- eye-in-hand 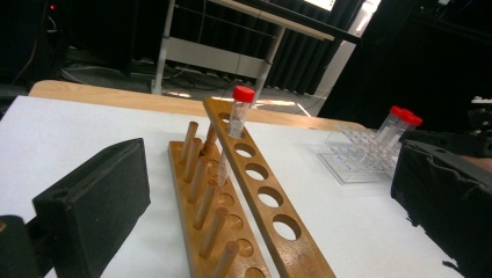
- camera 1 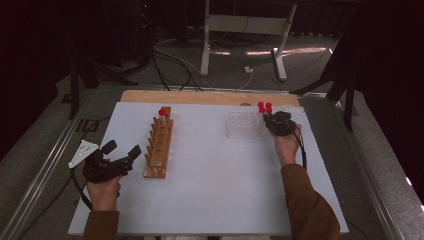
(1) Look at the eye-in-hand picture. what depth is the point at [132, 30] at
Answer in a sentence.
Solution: The camera is separated from the point at [132, 30] by 1.4 m.
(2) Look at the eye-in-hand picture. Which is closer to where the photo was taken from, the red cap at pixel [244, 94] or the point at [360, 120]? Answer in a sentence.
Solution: Between the red cap at pixel [244, 94] and the point at [360, 120], the lens is nearest to the red cap at pixel [244, 94].
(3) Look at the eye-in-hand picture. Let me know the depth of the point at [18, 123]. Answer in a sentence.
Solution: The picture puts the point at [18, 123] at a depth of 0.3 m.
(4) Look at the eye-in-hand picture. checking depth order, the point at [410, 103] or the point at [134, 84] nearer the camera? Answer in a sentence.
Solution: The point at [410, 103] and the point at [134, 84] differ in depth, and the closer of them is the point at [410, 103].
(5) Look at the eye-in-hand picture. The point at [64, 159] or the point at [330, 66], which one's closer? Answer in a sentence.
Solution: In the comparison between the point at [330, 66] and the point at [64, 159], the closer to the camera is the point at [64, 159].
